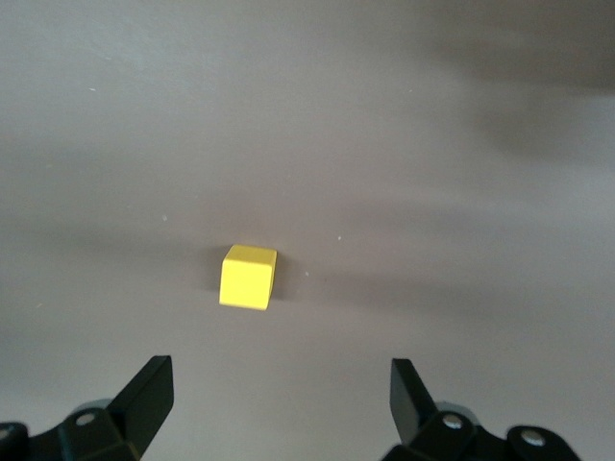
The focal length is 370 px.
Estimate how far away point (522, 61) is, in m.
0.357
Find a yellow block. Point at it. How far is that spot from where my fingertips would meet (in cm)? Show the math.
Where the fingertips would meet: at (285, 367), depth ≈ 16.4 cm
Yellow block: at (248, 266), depth ≈ 36.9 cm
Forward = object depth - fingertip depth = 36.9 - 16.4 = 20.5 cm
Right of the fingertips ≈ -5.0 cm
Down from the fingertips ≈ -2.6 cm
Straight-line distance = √(forward² + right² + down²) = √(20.5² + (-5.0)² + (-2.6)²) = 21.3 cm
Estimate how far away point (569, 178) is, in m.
0.389
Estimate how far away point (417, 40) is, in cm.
35.2
